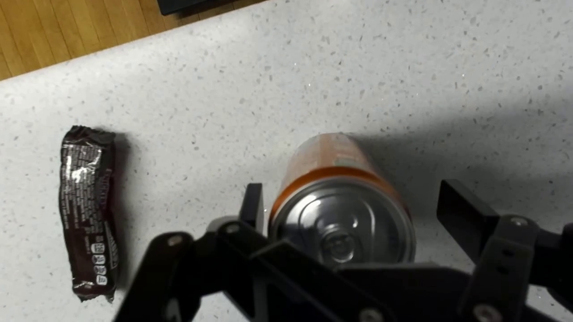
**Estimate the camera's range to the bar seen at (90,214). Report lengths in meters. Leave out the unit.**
0.211

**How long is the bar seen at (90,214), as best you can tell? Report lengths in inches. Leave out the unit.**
4.8

